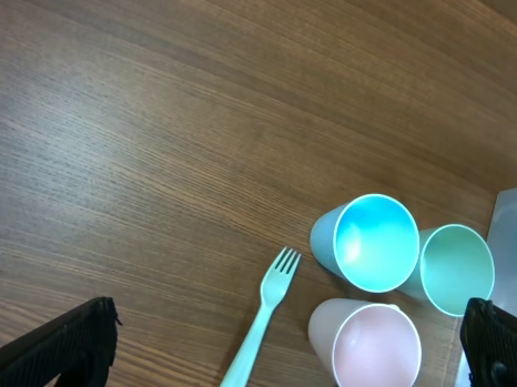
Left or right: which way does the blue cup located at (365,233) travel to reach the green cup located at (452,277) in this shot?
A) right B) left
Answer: A
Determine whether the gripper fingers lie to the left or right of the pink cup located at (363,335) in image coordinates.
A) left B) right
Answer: A
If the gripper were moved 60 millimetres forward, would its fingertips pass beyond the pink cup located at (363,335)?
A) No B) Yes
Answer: A
